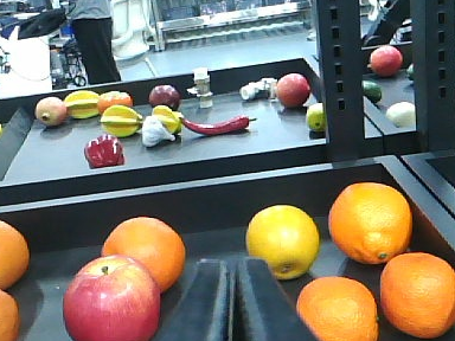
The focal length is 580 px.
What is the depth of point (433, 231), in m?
0.625
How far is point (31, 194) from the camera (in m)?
0.918
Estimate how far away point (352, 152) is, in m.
0.843
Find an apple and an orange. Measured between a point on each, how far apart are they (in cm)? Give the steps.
Apple: pixel (113, 298), depth ≈ 56.0 cm
Orange: pixel (337, 306), depth ≈ 51.9 cm
Difference across the image ≈ 20.7 cm
Depth difference = 56.0 − 51.9 = 4.1 cm
Total distance = √(difference across the image² + depth difference²) = √(20.7² + 4.1²) = 21.1 cm
